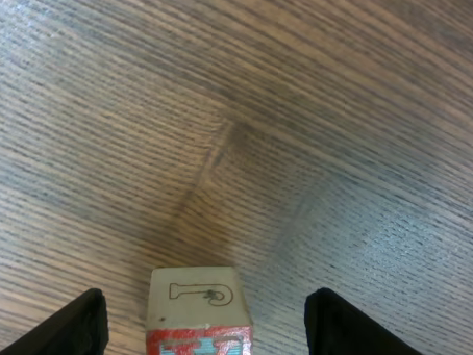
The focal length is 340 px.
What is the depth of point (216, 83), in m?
0.10
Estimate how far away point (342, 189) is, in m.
0.11
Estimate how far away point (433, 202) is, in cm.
11.8
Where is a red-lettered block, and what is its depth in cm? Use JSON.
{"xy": [198, 320], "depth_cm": 9.2}
